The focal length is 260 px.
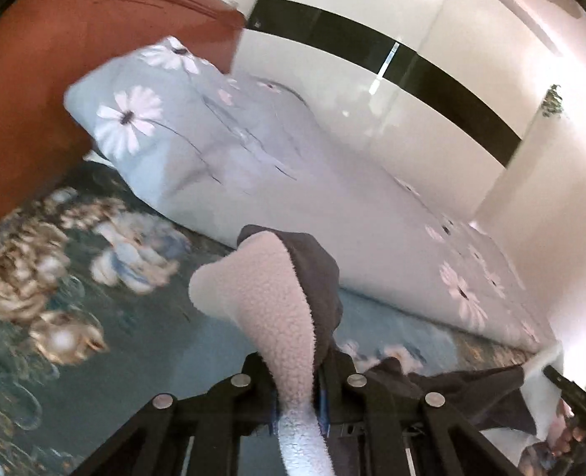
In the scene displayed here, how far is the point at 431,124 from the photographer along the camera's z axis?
4.604 feet

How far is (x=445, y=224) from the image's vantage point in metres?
1.071

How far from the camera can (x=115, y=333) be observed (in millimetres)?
269

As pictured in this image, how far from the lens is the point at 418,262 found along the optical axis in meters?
0.608

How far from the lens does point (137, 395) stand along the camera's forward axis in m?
0.221

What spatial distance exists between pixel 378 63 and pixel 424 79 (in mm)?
311

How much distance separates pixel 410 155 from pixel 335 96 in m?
0.628

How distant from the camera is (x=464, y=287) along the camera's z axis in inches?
24.37

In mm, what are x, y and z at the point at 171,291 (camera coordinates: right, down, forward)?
(-191, 81, 362)

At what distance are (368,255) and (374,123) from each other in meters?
1.268

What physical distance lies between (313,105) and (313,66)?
0.272m

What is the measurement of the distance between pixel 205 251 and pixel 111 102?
36.4 centimetres

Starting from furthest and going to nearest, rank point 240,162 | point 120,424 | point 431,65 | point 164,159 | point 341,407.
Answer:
point 431,65, point 240,162, point 164,159, point 120,424, point 341,407

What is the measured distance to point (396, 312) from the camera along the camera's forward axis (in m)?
0.515

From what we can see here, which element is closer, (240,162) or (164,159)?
(164,159)

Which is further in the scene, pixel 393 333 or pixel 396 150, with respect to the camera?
pixel 396 150

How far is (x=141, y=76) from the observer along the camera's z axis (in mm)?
394

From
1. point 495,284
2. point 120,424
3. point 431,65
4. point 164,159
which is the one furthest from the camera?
point 431,65

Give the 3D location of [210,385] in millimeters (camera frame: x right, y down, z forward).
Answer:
(-106, 186, 273)

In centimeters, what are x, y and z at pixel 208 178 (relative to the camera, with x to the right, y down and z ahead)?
(-17.7, -12.8, 50.9)

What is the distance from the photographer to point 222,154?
56.2 centimetres

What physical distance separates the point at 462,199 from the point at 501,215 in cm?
82.1

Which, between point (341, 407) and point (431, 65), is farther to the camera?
point (431, 65)
